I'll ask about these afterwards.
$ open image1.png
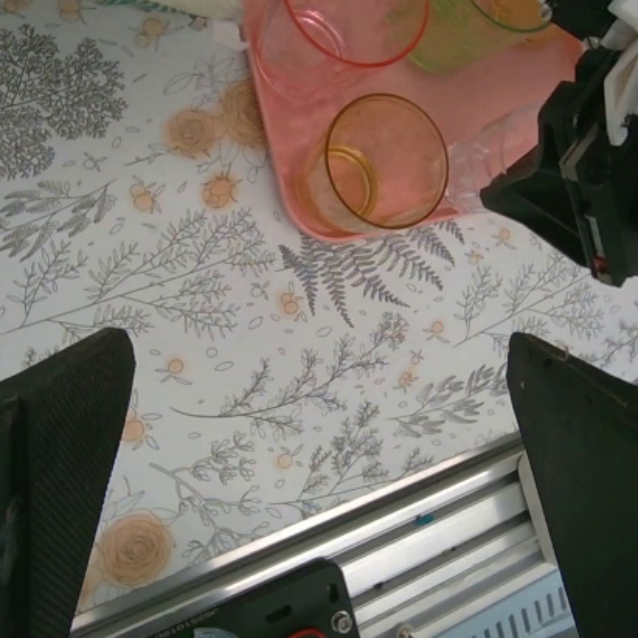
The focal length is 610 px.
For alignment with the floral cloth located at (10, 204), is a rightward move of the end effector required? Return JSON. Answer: {"answer": false}
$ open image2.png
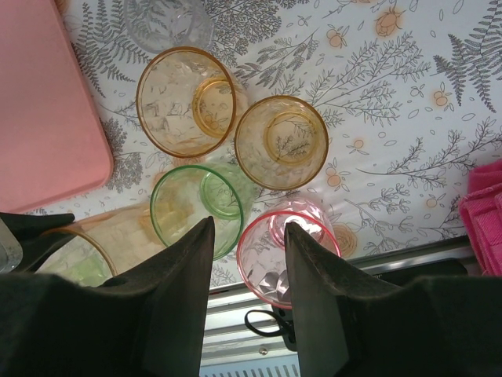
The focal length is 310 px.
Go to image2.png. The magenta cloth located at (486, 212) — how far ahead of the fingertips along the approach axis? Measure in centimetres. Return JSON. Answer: {"answer_cm": 5.7}
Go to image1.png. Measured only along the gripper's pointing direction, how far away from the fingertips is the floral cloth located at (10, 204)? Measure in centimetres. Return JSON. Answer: {"answer_cm": 15.5}
